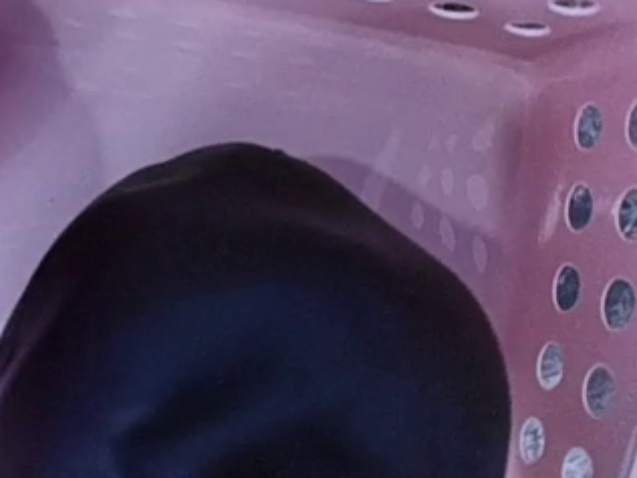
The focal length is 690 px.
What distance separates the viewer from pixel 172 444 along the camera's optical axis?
0.071m

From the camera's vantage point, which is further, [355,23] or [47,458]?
[355,23]

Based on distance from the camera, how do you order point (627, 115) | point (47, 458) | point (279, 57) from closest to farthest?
point (47, 458), point (627, 115), point (279, 57)

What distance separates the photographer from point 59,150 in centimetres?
12.1

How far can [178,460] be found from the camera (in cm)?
7.1

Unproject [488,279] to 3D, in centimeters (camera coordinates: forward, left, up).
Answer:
(14.1, -3.5, -0.9)

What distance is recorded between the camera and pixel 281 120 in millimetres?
128

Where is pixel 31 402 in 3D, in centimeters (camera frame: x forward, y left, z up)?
(7.5, 3.3, -2.0)

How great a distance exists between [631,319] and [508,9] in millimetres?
53

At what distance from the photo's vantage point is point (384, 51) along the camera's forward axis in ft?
0.426

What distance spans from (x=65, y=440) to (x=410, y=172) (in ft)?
0.283

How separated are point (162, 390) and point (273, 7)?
2.97 inches

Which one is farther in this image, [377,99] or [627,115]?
[377,99]

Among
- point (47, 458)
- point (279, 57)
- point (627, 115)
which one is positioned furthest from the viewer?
point (279, 57)

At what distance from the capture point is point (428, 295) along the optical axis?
8.5 centimetres

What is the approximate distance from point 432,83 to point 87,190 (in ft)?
0.229

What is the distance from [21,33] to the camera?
0.382 ft

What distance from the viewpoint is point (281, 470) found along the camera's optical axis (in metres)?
0.073

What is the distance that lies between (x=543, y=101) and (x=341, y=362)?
79 millimetres

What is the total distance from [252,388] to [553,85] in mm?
87

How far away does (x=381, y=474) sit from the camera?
77 mm

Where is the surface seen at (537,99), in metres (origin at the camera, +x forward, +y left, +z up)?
(0.132, -0.044, 0.026)
